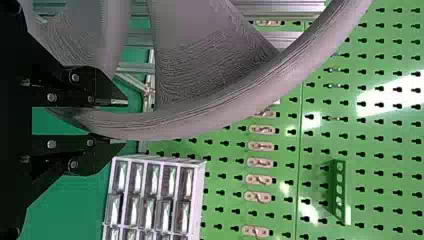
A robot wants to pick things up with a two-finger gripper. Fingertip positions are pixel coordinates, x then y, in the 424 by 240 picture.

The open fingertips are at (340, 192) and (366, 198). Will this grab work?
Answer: No

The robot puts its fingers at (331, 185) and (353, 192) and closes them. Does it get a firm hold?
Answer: Yes

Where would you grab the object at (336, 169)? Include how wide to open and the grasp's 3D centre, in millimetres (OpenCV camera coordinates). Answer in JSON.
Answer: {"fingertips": [[329, 183], [355, 189]], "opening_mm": 67, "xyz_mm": [352, 176, 582]}

